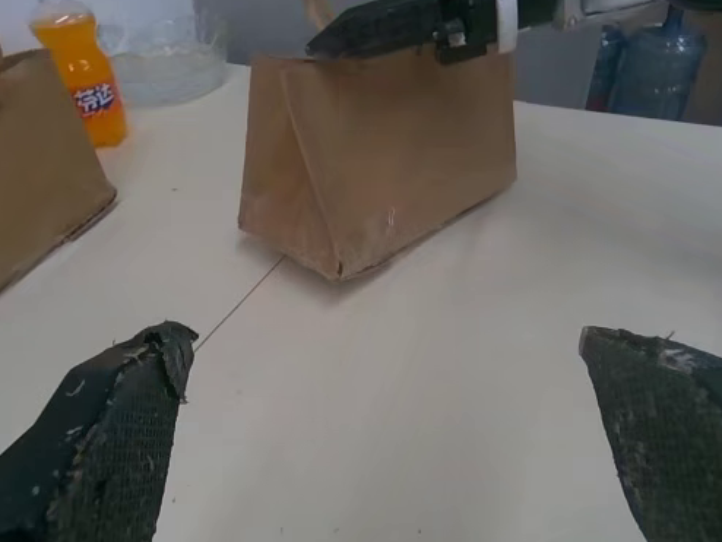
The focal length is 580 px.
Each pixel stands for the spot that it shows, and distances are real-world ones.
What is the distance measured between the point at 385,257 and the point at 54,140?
257mm

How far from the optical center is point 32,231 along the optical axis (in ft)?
1.352

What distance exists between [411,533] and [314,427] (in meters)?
0.074

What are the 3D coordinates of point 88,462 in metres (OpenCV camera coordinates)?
(-0.030, 0.021, 0.062)

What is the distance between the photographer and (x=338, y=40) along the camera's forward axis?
31.5cm

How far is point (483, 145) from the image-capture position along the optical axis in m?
0.438

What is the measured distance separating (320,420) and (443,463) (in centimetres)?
6.7

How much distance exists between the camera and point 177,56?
657 mm

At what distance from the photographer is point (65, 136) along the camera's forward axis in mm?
427

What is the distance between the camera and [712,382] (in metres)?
0.073

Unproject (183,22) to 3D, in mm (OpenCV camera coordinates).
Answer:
(-239, -334, 784)

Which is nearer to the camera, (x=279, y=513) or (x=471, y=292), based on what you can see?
(x=279, y=513)

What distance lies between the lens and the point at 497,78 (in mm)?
426

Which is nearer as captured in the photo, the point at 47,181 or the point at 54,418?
the point at 54,418

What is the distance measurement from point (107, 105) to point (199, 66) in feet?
0.487

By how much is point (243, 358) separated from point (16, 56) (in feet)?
0.882

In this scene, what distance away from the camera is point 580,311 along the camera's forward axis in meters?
0.361

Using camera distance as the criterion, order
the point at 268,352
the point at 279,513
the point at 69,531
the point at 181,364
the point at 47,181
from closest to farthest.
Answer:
the point at 69,531 → the point at 181,364 → the point at 279,513 → the point at 268,352 → the point at 47,181

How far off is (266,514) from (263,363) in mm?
98

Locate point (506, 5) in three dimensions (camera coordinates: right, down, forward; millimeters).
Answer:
(75, -138, 309)

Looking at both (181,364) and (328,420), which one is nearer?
(181,364)

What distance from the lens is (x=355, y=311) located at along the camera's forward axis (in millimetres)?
367

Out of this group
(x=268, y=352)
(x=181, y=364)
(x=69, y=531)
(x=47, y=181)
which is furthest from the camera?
(x=47, y=181)
